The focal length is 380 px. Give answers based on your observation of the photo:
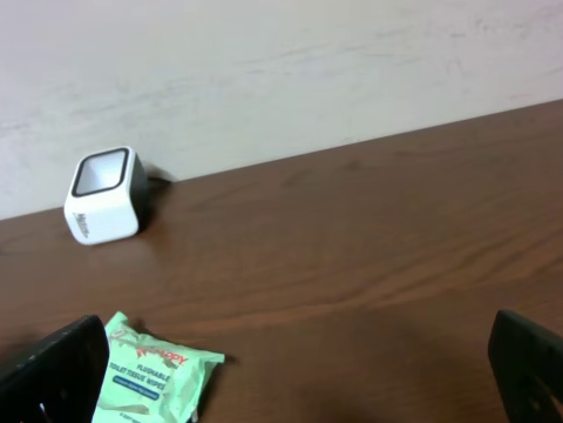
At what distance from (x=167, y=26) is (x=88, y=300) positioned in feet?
1.19

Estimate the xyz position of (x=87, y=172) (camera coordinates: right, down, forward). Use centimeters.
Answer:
(-26.2, -5.3, 52.2)

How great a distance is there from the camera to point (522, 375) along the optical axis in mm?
82

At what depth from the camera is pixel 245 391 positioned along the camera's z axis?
0.28m

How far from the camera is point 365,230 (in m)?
0.41

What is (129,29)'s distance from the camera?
1.694 ft

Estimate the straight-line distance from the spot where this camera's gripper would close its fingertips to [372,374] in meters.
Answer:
0.20

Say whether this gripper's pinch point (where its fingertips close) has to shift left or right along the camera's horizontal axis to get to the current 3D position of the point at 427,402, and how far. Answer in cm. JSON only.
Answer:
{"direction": "right", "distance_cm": 9.1}

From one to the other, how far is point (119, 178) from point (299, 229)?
0.25 metres

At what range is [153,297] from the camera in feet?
1.29

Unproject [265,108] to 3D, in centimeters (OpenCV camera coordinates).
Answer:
(-2.3, -15.5, 57.6)

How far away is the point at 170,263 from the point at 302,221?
158 mm

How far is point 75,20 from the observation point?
1.665 ft

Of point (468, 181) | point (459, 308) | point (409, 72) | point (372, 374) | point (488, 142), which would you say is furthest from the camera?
point (409, 72)

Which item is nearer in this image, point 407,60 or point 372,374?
point 372,374

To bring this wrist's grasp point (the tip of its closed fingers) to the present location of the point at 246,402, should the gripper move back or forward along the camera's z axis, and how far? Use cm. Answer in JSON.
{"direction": "forward", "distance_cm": 17.6}

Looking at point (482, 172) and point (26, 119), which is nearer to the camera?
point (482, 172)

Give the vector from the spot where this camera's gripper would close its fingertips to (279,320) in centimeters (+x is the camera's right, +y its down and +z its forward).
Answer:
(-0.4, 5.9, 23.4)

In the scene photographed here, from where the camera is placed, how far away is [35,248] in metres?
0.54

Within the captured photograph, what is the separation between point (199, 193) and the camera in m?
0.58

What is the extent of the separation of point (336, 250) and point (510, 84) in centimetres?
42.3

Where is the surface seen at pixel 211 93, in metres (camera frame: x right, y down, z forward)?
(-0.102, -0.173, 0.562)

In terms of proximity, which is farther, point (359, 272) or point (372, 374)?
point (359, 272)

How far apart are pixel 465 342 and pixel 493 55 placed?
0.47 m

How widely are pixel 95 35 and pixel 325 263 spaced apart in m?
0.44

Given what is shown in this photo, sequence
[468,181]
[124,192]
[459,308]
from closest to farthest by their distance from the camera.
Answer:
1. [459,308]
2. [468,181]
3. [124,192]

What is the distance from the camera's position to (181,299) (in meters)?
0.38
